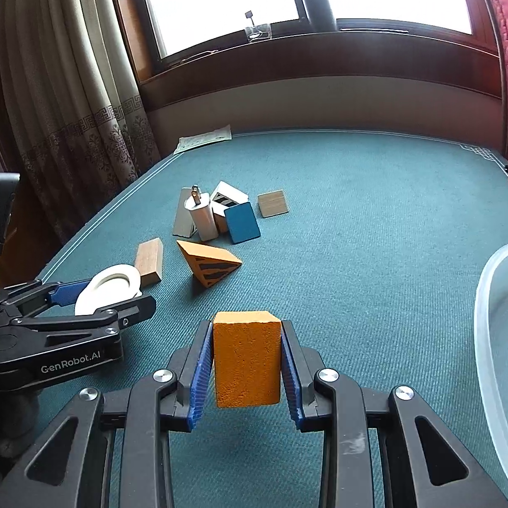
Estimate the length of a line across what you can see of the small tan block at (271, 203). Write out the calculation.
True span ≈ 3.1 cm
Endpoints: (259, 206), (285, 200)
Span in pixels = sqrt((285 - 259)^2 + (206 - 200)^2) = 27 px
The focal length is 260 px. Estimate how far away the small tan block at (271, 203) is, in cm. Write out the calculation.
Distance from the camera = focal length * true span / span in pixels = 260 * 3.1 / 27 = 29.9 cm
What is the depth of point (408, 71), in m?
0.362
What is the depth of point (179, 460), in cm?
12.0
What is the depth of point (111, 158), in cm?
73.5
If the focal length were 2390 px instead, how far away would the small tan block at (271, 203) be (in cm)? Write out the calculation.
Distance from the camera = focal length * true span / span in pixels = 2390 * 3.1 / 27 = 274.4 cm
